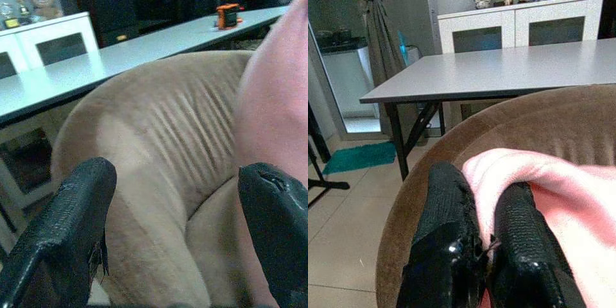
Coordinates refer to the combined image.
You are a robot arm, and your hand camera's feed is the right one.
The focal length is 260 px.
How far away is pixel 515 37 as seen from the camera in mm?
1124

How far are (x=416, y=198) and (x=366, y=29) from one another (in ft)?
4.321

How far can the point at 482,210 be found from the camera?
6.9cm

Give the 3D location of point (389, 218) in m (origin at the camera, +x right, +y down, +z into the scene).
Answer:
(-0.114, 0.101, 0.404)

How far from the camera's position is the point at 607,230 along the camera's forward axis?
0.102 metres

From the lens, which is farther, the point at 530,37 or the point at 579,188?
the point at 530,37

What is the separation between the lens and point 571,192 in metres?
0.095

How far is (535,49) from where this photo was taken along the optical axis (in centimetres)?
102.4

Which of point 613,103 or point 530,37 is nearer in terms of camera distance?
point 613,103

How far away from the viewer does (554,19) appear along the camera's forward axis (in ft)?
3.510

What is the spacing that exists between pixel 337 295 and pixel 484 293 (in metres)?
1.076

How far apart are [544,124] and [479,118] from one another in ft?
0.427

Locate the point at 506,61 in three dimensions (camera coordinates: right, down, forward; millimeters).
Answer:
(154, -323, 897)

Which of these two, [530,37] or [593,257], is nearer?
[593,257]

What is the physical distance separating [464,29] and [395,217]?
98.8 centimetres

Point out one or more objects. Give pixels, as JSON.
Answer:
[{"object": "pink fabric", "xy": [551, 192]}]

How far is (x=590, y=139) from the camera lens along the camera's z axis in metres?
0.502

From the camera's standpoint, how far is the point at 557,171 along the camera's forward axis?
0.291 ft
